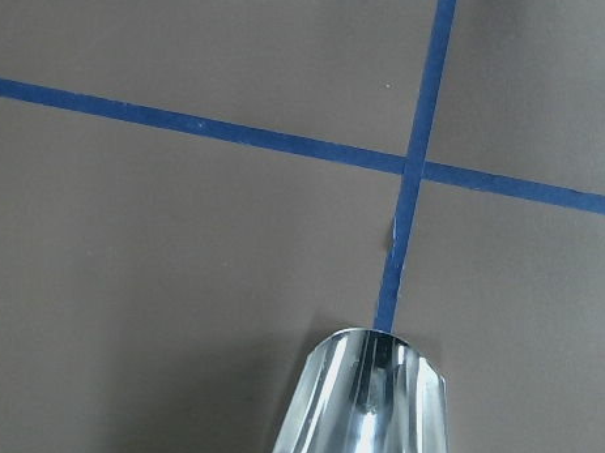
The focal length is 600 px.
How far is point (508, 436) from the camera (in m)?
0.321
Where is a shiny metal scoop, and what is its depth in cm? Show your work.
Location: (362, 432)
Endpoints: (288, 413), (444, 413)
Apparent size = 444 - 288 = 156 px
Physical size ≈ 8.2 cm
Distance = focal length * physical size / apparent size = 600 * 8.2 / 156 = 31.5 cm
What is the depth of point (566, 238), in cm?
32.5
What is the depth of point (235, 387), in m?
0.324
